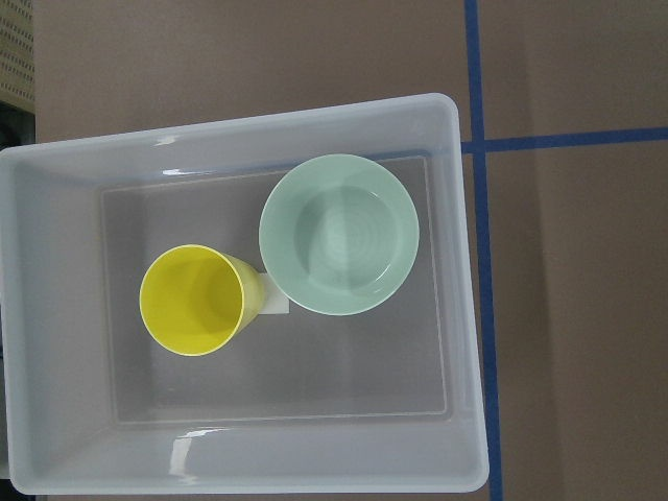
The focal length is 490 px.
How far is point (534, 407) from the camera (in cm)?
37.9
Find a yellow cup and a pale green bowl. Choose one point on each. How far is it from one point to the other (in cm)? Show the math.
Yellow cup: pixel (192, 299), depth: about 39.4 cm
Pale green bowl: pixel (339, 232), depth: about 40.2 cm
Difference across the image: about 13.1 cm
Depth difference = 40.2 - 39.4 = 0.8 cm
Total distance = sqrt(difference across the image^2 + depth difference^2) = sqrt(13.1^2 + 0.8^2) = 13.1 cm
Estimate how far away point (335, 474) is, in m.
0.320
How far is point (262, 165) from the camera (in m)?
0.403
